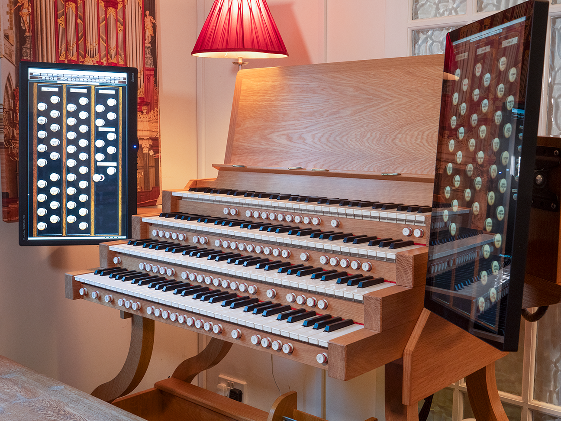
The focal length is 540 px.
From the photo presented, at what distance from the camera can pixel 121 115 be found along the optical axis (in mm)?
2354

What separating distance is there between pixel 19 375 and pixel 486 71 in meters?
1.51

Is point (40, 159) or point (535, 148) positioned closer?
point (535, 148)

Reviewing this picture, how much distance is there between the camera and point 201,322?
1.64 m

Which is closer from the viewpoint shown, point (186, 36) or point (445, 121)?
point (445, 121)

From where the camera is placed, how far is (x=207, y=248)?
2023mm

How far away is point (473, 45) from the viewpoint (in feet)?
4.31

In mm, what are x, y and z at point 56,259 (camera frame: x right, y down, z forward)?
(-1104, 243, 2678)

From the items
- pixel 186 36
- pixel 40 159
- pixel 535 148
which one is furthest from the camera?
pixel 186 36

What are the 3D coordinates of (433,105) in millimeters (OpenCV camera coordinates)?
(534, -368, 1895)

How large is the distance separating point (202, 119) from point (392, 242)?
1954 mm

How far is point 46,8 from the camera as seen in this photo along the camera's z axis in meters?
2.50

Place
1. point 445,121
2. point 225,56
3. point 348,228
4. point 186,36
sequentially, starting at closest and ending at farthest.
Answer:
point 445,121 → point 348,228 → point 225,56 → point 186,36

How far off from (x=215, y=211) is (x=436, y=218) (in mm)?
1008

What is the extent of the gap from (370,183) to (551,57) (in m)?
0.87

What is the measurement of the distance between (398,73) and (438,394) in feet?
4.77

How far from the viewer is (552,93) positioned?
2.07 m

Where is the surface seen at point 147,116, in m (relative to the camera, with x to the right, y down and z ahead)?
(-0.73, -0.51, 2.97)

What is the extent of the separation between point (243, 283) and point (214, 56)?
1323 millimetres

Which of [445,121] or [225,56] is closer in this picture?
[445,121]

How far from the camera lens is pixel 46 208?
227cm

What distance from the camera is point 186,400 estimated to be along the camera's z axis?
8.09 feet

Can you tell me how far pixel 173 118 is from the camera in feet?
10.4
